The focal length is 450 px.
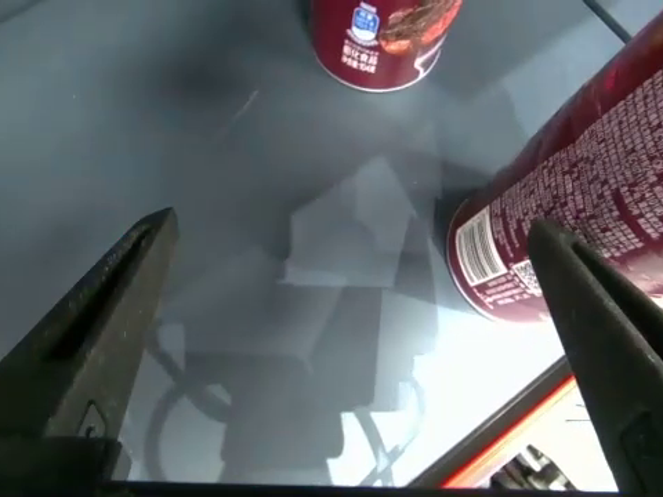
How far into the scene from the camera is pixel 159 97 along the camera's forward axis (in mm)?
218

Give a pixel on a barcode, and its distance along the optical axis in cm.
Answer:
(478,253), 17.3 cm

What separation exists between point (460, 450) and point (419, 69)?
0.172 metres

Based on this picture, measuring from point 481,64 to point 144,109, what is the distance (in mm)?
167

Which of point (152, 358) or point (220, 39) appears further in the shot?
point (220, 39)

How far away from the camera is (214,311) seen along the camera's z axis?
0.640 ft

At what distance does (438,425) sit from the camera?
191 mm

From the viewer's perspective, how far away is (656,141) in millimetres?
92

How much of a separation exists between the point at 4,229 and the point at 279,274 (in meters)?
0.125

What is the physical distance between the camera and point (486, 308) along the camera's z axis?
0.192 meters

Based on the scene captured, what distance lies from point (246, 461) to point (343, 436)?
0.041m

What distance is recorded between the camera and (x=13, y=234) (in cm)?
19.8

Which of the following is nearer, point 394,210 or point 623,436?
point 623,436

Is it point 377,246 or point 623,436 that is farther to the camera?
point 377,246

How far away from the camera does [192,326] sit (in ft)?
0.633

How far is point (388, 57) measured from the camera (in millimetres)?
206

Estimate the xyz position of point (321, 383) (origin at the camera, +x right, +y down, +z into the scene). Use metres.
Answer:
(-0.004, 0.057, 0.191)

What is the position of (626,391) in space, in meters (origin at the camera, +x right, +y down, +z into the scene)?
(0.057, 0.028, 0.089)
